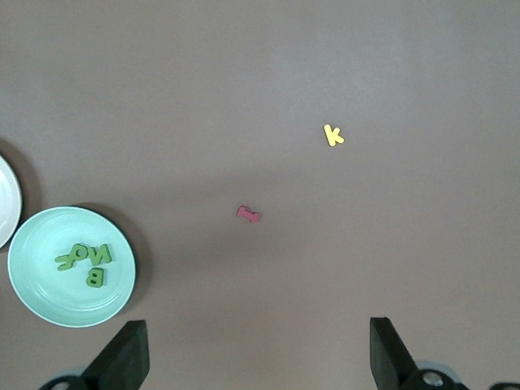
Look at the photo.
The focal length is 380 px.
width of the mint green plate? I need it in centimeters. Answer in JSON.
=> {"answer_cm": 19.8}
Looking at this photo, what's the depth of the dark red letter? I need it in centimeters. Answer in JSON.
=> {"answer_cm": 59.3}
